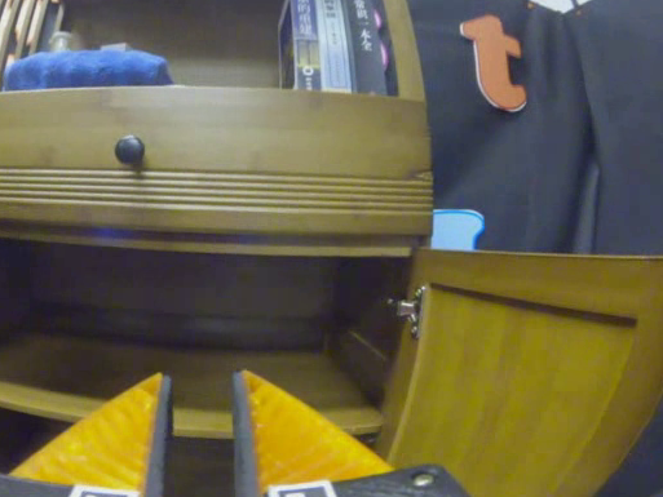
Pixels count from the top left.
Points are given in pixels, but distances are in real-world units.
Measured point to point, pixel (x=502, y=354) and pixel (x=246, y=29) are 74.5cm apart.
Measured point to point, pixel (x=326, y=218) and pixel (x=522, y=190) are 70.3cm apart.
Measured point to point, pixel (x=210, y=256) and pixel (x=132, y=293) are 13.5cm apart.
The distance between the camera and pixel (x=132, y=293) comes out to 56.4cm.
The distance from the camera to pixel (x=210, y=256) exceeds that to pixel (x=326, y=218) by 25.4cm.
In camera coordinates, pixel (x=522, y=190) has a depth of 86.9cm.
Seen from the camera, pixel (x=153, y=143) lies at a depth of 30.4cm.
